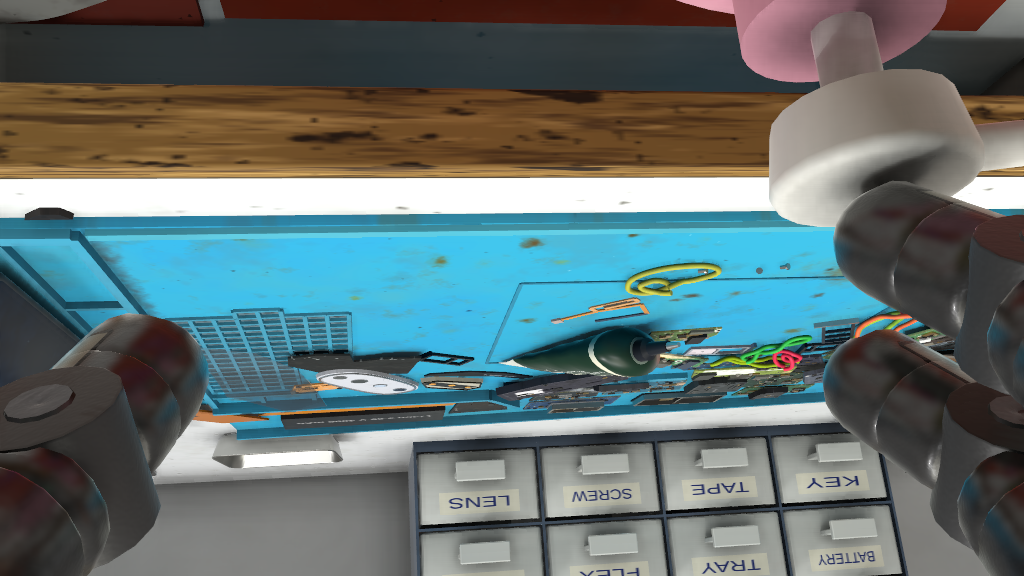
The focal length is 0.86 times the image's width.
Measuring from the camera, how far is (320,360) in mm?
398

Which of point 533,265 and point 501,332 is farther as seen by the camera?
point 501,332

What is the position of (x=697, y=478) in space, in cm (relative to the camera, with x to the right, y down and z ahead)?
(14.4, 14.8, 68.9)

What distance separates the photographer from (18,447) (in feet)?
0.315

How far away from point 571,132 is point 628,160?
0.018 m

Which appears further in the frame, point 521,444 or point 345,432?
point 521,444

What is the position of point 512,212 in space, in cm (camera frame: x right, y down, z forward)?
(0.0, -2.3, 27.1)

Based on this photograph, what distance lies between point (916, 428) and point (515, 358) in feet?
1.035

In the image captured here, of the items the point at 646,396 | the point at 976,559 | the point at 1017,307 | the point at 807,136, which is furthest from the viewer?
the point at 976,559

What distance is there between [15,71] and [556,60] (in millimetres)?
192

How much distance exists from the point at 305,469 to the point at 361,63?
52.2 centimetres

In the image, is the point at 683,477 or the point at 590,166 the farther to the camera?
the point at 683,477

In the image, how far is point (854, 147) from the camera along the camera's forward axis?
0.116m

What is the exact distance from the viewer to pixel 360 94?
0.244 metres

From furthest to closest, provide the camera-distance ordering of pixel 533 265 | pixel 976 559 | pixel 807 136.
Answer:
1. pixel 976 559
2. pixel 533 265
3. pixel 807 136

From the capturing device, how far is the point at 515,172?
0.803 feet

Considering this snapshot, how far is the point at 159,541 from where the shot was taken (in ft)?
2.553

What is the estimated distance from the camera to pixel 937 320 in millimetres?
107

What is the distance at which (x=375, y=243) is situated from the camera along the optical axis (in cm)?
27.9

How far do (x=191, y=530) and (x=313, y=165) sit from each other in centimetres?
64.6

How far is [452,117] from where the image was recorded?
0.246m

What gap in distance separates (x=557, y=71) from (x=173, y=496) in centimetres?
61.9

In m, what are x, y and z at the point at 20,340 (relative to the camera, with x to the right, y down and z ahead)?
(-0.164, 0.018, 0.295)
